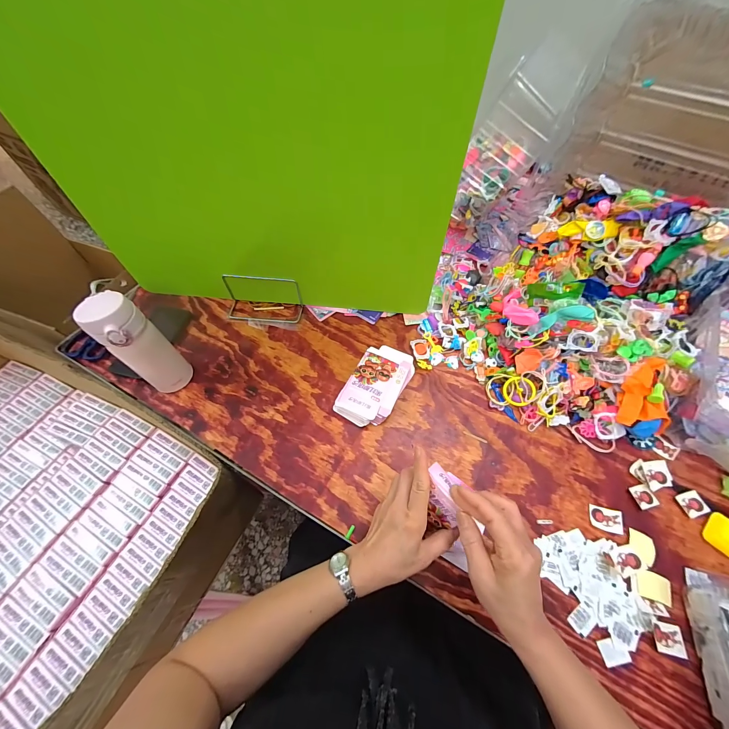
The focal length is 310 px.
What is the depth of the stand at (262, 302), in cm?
61.8
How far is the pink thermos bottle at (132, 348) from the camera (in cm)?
48.3
